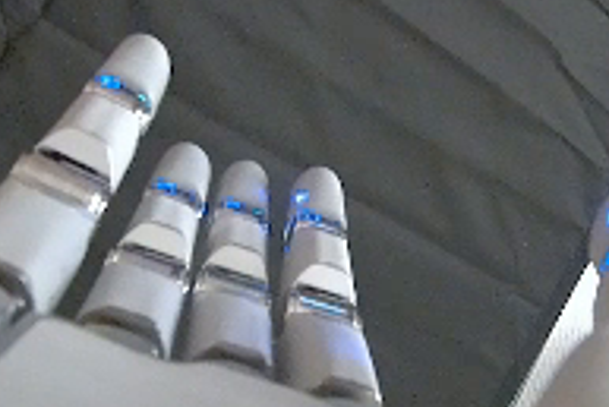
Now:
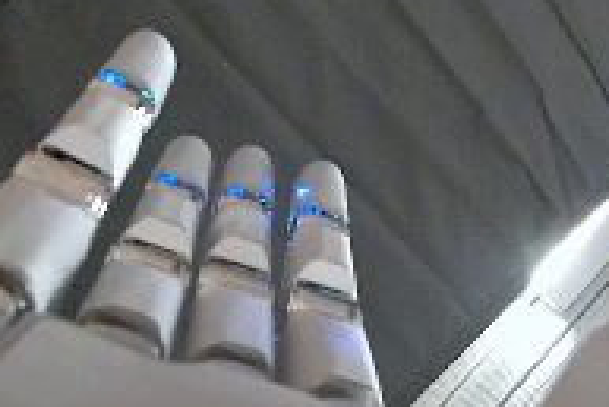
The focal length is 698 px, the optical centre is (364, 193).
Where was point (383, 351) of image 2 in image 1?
[457, 372]
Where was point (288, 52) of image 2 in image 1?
[278, 92]
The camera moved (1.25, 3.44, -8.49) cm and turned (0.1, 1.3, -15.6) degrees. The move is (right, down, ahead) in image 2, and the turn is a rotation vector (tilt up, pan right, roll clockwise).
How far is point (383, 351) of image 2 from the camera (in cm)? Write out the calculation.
Match in image 1: (457, 372)
Lens distortion: small, but non-square pixels can throw off triangulation
Estimated depth ≈ 106.5 cm
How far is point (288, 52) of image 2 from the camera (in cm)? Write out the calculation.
Match in image 1: (278, 92)
Lens distortion: small, but non-square pixels can throw off triangulation
Estimated depth ≈ 86.7 cm
